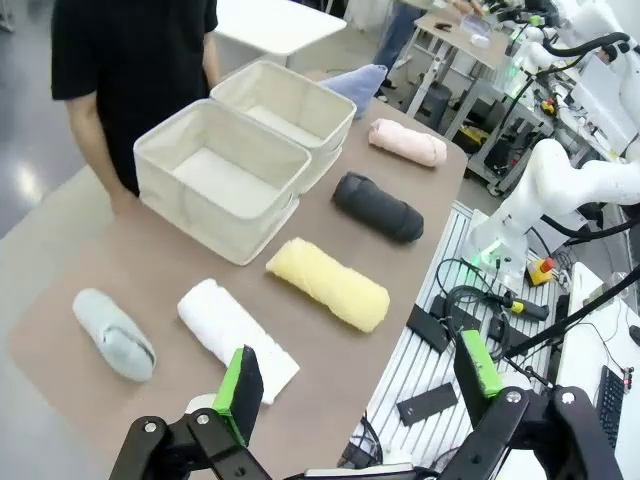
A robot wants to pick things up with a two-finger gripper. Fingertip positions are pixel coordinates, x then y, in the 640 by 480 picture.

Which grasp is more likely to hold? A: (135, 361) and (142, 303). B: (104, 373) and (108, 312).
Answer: B

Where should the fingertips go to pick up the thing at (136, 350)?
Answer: [[98, 358], [126, 323]]

